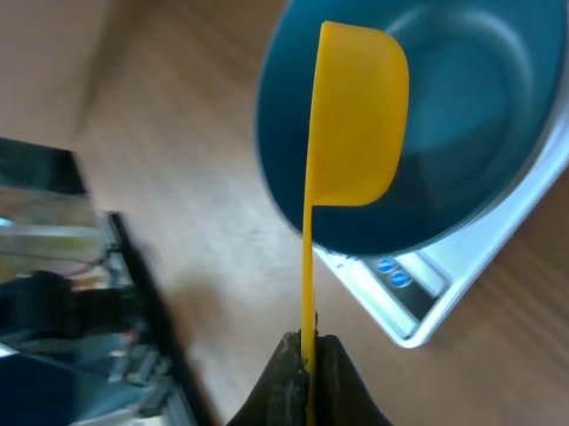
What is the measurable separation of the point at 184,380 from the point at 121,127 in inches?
18.08

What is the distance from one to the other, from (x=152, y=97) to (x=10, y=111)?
431 mm

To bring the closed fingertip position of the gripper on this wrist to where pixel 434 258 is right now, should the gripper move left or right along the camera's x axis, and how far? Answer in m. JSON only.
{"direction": "right", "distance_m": 0.085}

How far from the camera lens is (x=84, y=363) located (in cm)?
50.9

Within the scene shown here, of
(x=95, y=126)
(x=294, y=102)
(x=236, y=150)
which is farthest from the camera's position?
(x=95, y=126)

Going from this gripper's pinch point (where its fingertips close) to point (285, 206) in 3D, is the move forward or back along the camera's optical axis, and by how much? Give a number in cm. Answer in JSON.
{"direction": "forward", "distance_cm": 12.9}

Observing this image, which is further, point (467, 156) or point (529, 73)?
point (467, 156)

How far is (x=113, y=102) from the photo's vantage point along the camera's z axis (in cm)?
75.1

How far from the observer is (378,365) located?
11.03 inches

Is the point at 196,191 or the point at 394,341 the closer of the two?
the point at 394,341

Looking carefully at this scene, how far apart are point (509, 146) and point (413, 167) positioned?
0.057 meters

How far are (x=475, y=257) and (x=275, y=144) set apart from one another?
5.44 inches

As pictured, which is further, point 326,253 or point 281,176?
point 326,253

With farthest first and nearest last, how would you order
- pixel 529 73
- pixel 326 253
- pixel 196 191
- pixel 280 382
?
pixel 196 191, pixel 326 253, pixel 529 73, pixel 280 382

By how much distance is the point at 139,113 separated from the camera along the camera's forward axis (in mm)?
655

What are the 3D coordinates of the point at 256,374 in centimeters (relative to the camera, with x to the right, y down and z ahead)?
(-2.7, 16.0, 38.3)

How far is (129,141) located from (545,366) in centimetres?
65.8

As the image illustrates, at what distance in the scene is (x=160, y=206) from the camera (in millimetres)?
568

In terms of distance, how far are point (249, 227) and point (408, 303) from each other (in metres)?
0.205

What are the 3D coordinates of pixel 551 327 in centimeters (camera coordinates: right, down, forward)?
(14.8, 6.3, 20.0)

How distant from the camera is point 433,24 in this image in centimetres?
22.0

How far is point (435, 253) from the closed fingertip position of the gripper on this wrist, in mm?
162

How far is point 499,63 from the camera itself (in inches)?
7.64

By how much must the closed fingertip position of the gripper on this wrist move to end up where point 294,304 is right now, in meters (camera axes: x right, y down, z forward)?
(0.002, 0.049, 0.256)

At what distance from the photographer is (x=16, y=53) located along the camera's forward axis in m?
0.794

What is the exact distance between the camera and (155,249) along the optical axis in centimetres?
57.0

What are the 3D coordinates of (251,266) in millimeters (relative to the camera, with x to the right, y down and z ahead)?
(-33, 56, 401)
